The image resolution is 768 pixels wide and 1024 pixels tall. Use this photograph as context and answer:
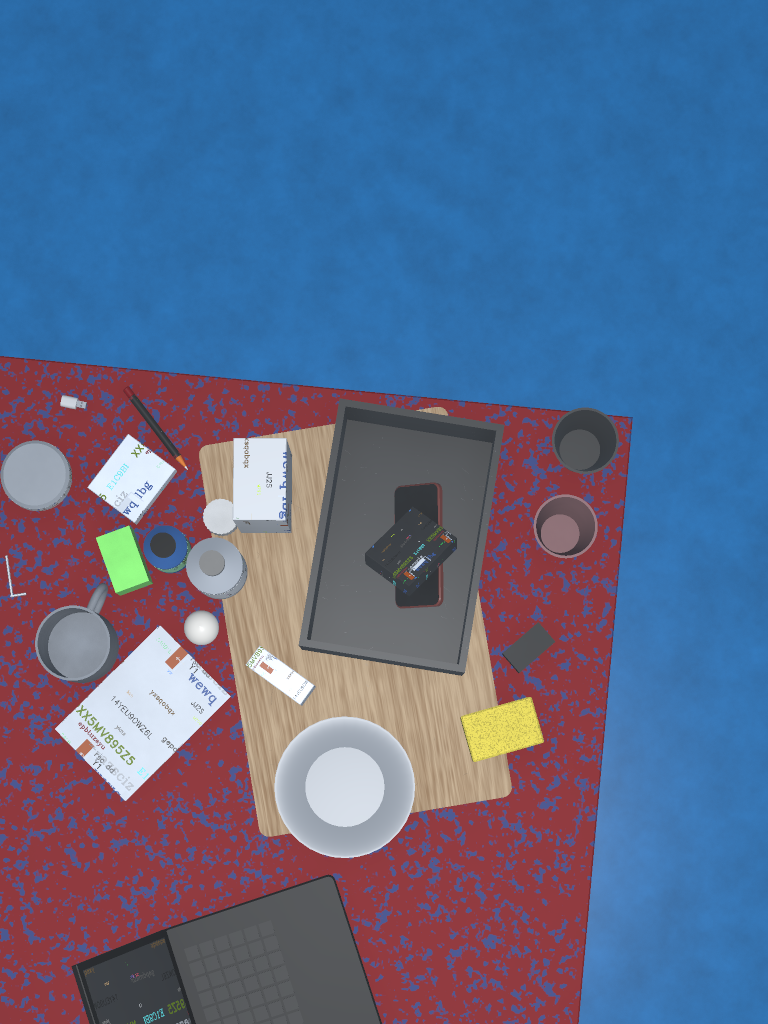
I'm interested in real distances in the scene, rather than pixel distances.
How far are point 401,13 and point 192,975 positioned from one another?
69.77 inches

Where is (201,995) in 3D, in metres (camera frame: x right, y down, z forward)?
(-0.221, 0.587, 3.020)

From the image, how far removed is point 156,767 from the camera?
3.051m

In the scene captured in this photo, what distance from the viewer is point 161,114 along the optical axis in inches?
160.76

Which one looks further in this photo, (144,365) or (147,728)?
(144,365)

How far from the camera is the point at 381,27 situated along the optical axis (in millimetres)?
4096

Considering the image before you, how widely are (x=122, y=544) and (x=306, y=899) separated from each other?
0.487 m

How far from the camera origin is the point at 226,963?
3.024 m

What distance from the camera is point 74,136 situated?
160.64 inches

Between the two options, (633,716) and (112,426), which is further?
(633,716)

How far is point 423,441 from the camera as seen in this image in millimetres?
3095

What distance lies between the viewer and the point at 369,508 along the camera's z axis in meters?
3.087

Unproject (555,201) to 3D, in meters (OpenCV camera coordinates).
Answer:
(0.280, -0.507, 4.067)

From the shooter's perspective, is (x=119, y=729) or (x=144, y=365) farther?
(x=144, y=365)

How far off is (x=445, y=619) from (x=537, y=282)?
111.7 centimetres

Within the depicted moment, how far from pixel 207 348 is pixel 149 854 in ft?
3.965

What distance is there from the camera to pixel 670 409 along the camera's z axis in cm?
403.3
